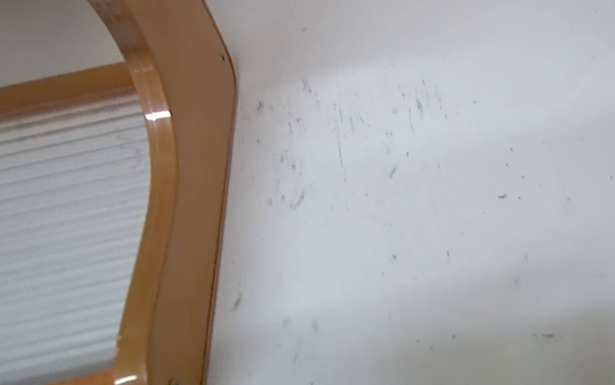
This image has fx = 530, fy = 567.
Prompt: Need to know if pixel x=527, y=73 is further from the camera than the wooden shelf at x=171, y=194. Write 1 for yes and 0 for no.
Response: 1

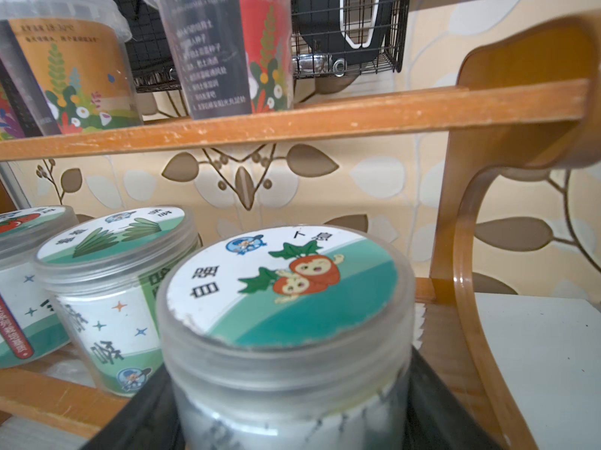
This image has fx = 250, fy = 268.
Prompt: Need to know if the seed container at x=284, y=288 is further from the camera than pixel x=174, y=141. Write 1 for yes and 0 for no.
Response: 0

